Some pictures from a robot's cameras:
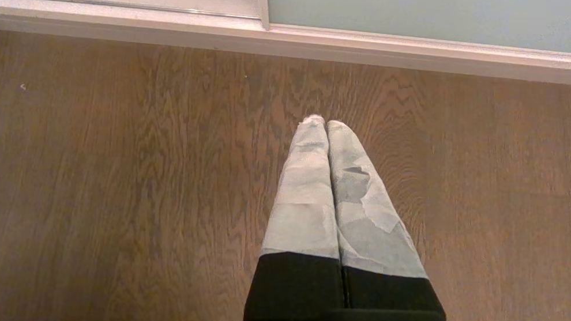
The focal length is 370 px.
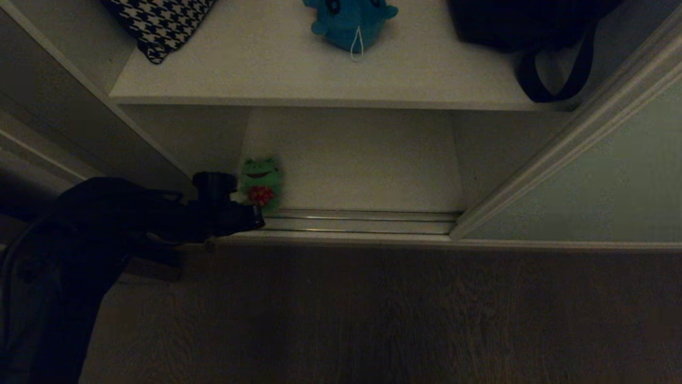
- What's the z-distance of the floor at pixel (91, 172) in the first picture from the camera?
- 62.5 cm.
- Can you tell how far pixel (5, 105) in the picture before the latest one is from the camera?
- 64.2 cm.
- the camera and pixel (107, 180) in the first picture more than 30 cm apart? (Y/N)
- Y.
